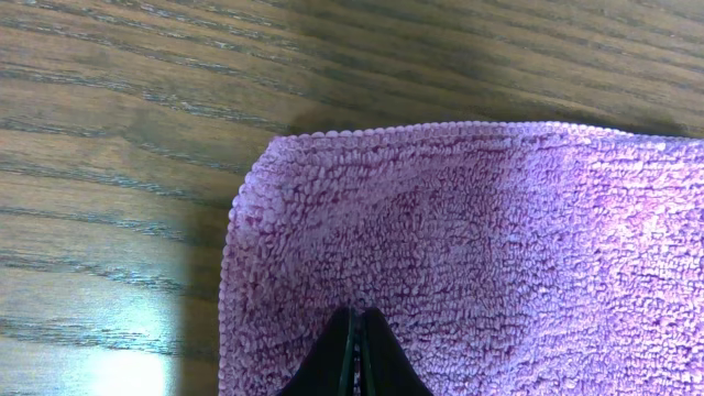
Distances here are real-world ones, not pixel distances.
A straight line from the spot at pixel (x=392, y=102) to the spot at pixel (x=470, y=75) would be 2.6 cm long.
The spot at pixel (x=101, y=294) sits 8.6 cm from the camera.
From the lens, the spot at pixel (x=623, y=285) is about 11.3 cm away.
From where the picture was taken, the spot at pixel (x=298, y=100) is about 9.6 cm away.
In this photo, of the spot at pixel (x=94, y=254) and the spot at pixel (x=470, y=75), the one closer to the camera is the spot at pixel (x=94, y=254).
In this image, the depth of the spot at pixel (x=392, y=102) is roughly 10.1 cm.
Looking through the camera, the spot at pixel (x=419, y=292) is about 9.9 cm away.
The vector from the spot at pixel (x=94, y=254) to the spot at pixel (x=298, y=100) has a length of 6.3 cm.
